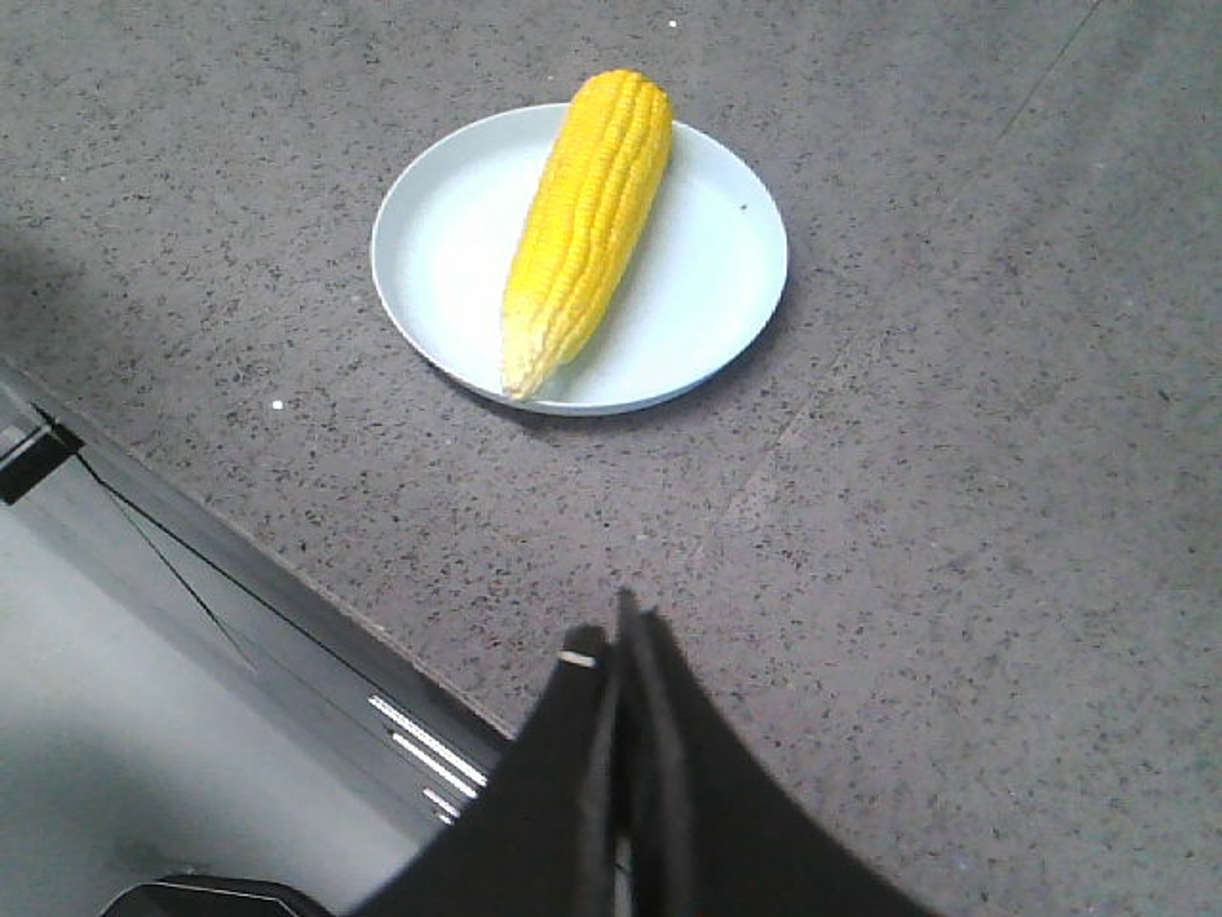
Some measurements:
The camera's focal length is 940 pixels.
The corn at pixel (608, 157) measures 0.046 meters across.
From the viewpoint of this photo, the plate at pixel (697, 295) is 0.424 meters away.
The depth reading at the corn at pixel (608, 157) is 0.405 meters.
